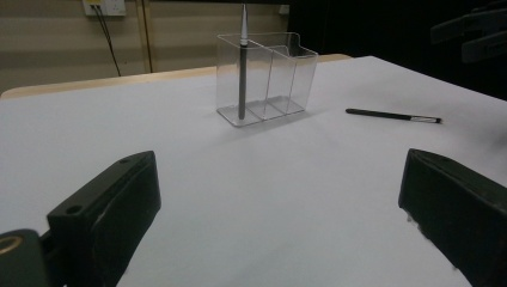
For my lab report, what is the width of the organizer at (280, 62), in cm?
13.3 cm, roughly.
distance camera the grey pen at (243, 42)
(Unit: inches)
I'd estimate 10.8 in.
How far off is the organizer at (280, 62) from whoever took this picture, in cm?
It's 31.5 cm away.
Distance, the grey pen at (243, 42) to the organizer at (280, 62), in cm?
Roughly 6.0 cm.
